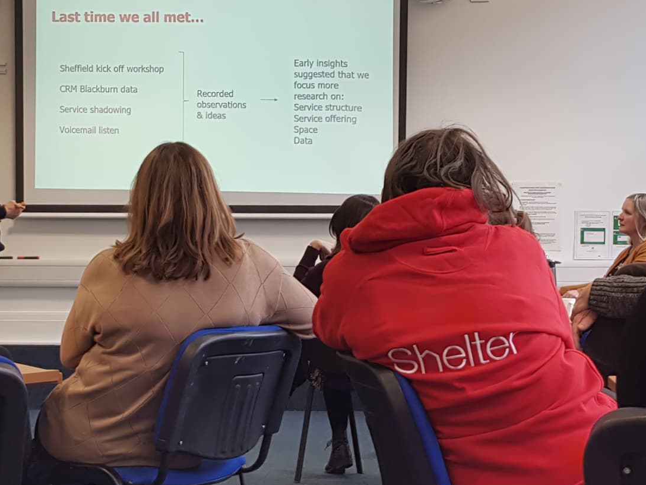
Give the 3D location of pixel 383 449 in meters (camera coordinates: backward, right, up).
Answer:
(-1.52, 0.09, -0.32)

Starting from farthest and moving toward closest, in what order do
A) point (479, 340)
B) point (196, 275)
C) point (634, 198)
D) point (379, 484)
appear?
point (634, 198) > point (379, 484) > point (196, 275) > point (479, 340)

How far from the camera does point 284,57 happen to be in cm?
499

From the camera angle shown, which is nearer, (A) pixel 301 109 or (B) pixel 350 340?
(B) pixel 350 340

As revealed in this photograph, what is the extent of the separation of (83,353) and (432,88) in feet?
11.1

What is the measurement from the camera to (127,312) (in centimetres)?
205

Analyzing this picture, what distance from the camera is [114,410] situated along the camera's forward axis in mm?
2067

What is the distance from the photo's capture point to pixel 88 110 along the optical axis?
491cm

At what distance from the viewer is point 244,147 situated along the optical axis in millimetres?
5010

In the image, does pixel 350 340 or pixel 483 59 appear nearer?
pixel 350 340

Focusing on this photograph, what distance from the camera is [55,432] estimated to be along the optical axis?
209 cm

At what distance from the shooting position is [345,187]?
506 cm

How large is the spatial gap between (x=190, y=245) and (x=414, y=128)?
3.11 metres

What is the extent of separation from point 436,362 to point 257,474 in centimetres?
232

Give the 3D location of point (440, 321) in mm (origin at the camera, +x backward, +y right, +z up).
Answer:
(-1547, 183, -124)

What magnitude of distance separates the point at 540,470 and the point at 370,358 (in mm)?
309

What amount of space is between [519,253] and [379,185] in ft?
11.2

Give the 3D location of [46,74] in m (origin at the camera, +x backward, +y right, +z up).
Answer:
(-4.89, -1.42, 0.86)

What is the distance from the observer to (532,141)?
5202 mm

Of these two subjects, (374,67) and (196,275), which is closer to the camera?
(196,275)

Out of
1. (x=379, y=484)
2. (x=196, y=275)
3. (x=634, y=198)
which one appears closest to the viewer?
(x=196, y=275)

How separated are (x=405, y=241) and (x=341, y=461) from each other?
226 cm

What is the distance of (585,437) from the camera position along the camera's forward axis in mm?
1588
